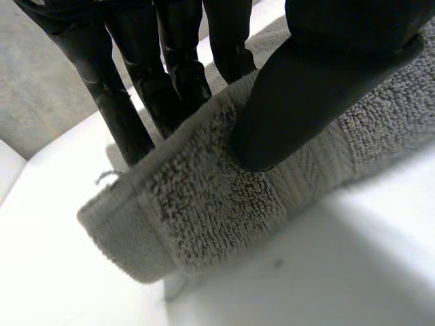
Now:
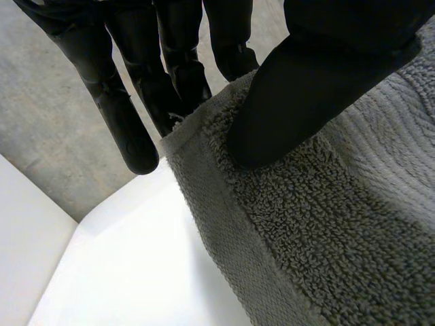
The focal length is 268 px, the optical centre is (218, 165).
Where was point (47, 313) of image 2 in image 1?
[7, 214]
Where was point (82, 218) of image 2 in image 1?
[31, 157]
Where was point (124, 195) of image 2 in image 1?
[70, 135]
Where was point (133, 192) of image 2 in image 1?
[78, 132]
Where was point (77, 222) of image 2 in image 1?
[26, 160]
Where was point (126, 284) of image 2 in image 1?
[70, 184]
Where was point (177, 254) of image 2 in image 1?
[108, 161]
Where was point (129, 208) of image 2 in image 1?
[74, 143]
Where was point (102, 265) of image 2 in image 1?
[51, 179]
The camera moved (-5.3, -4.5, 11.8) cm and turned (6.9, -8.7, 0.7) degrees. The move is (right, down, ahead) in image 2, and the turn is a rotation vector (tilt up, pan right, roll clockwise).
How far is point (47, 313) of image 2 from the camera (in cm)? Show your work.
In image 1: (7, 214)
Lens distortion: small
Without the rotation = (7, 214) rotated by (-6.9, 8.7, -0.7) degrees = (62, 244)
Disparity in y = 244 − 313 = -69 px
Pixels from centre = 244 − 165 = 79 px
Depth = (focal length × move down − pixels from centre × move ahead) / disparity = (268 × (-4.5) − 79 × 11.8) / (-69) = (-1206 − 932.2) / (-69) = -2138.2 / (-69) = 31.0 cm
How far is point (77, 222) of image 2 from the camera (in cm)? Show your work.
In image 1: (26, 160)
Lens distortion: small
Without the rotation = (26, 160) rotated by (-6.9, 8.7, -0.7) degrees = (81, 193)
Disparity in y = 193 − 222 = -29 px
Pixels from centre = 193 − 165 = 28 px
Depth = (focal length × move down − pixels from centre × move ahead) / disparity = (268 × (-4.5) − 28 × 11.8) / (-29) = (-1206 − 330.4) / (-29) = -1536.4 / (-29) = 53.0 cm
